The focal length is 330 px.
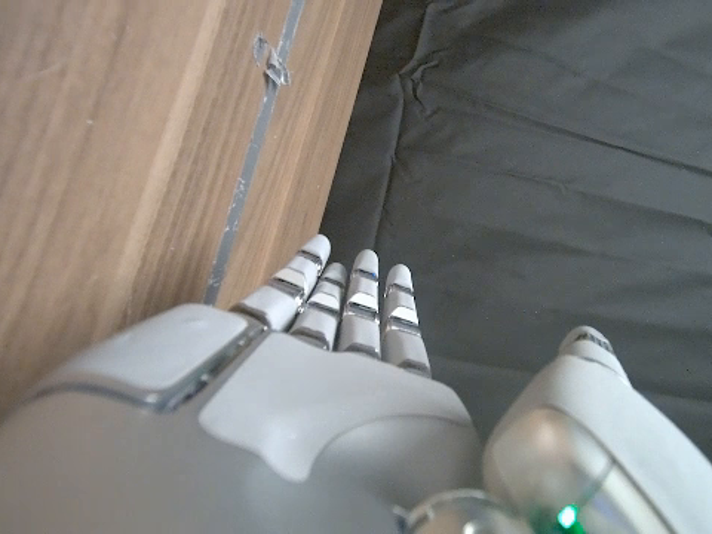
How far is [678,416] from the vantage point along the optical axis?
460 mm

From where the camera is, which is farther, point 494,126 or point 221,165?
point 494,126

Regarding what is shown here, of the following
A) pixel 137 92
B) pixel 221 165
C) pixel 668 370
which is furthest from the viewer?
pixel 668 370

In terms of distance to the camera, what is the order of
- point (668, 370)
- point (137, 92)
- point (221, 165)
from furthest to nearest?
point (668, 370), point (221, 165), point (137, 92)

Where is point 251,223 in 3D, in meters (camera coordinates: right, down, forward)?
(-0.082, -0.033, 0.285)

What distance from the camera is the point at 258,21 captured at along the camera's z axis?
225 millimetres

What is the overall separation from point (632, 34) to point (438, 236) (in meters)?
0.448

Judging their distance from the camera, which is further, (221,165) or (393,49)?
(393,49)

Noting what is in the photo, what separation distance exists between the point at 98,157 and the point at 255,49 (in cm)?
13.3

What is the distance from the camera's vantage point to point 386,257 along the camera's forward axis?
0.501 m

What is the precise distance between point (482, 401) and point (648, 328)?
0.967 ft

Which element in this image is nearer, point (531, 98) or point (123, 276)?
point (123, 276)

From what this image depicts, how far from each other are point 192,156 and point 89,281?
0.076 metres

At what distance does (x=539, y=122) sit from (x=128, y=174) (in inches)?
21.40

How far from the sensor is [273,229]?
1.106 ft

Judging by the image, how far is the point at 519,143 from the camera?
49.4cm

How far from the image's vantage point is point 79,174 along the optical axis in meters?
0.132

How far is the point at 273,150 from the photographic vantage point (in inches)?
11.65

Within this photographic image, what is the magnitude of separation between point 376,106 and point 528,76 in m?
0.249

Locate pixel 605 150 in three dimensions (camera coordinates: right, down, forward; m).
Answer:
(0.403, -0.175, 0.484)

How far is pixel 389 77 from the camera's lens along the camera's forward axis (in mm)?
514

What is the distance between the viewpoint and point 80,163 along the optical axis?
132 millimetres

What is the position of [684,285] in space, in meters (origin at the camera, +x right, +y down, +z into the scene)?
(0.538, 0.027, 0.466)
